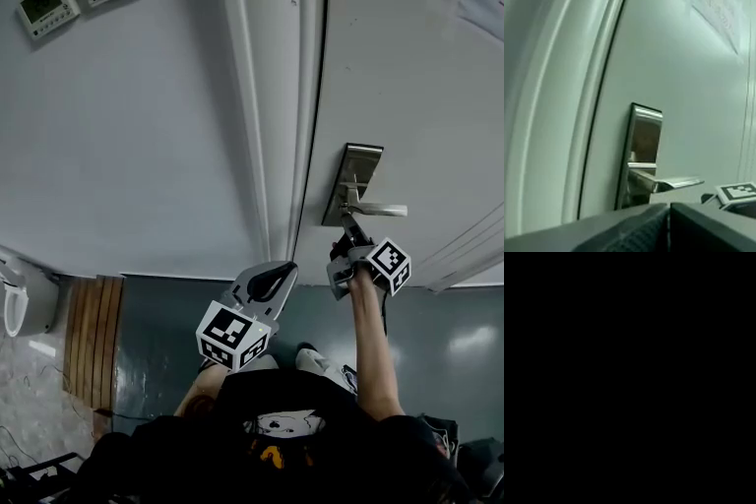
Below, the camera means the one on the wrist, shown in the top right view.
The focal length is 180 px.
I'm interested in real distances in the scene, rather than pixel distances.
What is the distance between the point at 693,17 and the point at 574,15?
304 millimetres

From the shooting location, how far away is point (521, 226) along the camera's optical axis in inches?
8.13

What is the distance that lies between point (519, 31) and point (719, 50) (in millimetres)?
489

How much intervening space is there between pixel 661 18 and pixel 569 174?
12.91 inches

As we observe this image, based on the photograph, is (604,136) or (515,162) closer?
(515,162)

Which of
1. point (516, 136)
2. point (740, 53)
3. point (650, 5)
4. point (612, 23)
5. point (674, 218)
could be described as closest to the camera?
point (674, 218)

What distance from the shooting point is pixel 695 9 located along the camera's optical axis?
15.52 inches

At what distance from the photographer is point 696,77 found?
41.1cm

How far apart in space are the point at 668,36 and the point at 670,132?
203 millimetres

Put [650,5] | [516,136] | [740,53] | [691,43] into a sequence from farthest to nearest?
[740,53], [691,43], [650,5], [516,136]

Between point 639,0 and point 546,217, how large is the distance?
382mm

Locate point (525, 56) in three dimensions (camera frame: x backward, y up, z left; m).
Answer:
(-0.203, 0.079, 0.126)

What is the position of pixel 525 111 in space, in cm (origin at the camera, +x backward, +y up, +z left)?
(-20.2, 1.5, 11.9)

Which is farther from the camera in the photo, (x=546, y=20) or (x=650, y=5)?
(x=650, y=5)

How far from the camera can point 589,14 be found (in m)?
0.244

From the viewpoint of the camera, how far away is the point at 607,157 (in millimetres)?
295

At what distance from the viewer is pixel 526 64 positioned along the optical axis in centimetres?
20.0

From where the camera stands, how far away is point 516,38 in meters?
0.205

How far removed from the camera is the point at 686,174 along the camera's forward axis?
1.350 feet

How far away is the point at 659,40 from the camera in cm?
33.8

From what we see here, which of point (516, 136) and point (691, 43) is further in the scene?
point (691, 43)

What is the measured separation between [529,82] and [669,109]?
25.7cm

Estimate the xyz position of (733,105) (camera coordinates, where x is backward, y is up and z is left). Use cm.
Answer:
(-53.2, 6.4, -33.2)
